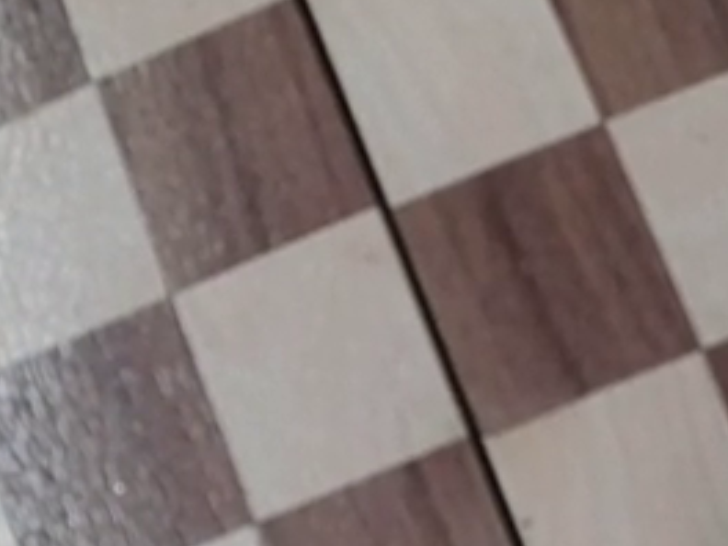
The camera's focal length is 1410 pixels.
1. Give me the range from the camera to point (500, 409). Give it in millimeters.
167 mm.
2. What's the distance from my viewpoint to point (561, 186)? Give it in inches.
6.7 in.
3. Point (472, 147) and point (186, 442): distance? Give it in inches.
2.0 in.
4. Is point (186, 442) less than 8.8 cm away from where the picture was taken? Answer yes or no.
No.
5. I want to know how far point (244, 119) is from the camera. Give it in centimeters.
17.9 cm.
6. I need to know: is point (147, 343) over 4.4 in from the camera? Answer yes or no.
Yes.
